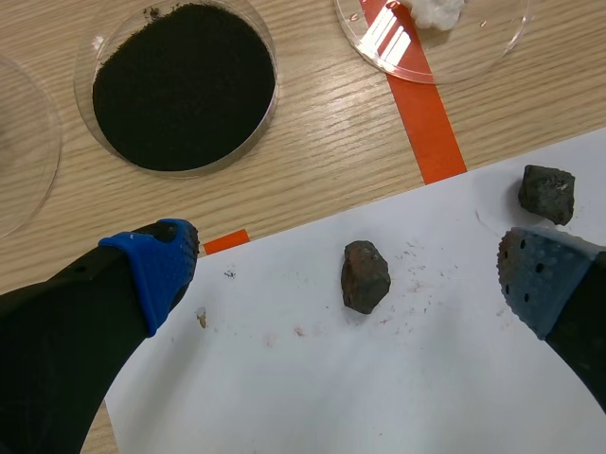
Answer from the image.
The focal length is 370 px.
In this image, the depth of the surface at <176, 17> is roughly 17.1 cm.
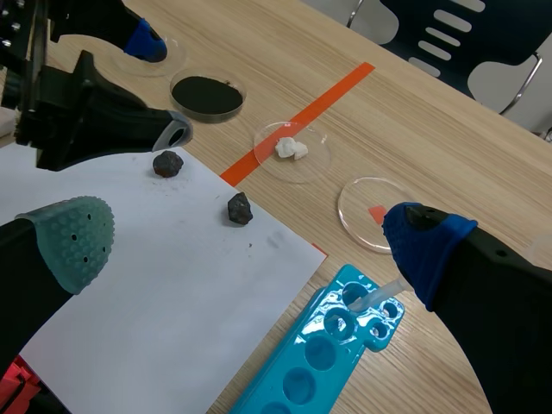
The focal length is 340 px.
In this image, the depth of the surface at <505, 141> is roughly 47.1 cm.
